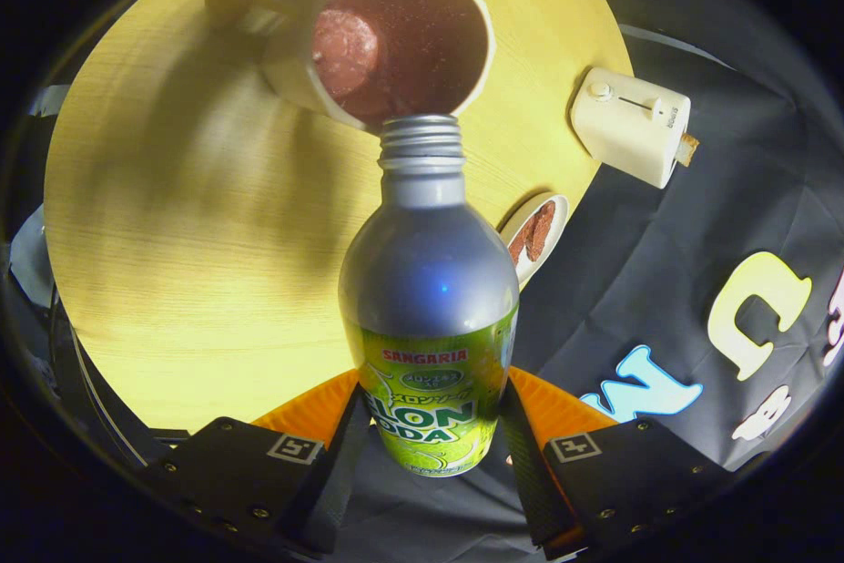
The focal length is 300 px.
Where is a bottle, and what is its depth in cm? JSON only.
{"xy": [430, 288], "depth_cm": 8.1}
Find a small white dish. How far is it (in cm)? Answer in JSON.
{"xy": [526, 265], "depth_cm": 54.3}
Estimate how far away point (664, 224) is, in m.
0.535
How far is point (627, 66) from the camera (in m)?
0.416
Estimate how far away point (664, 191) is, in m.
0.534
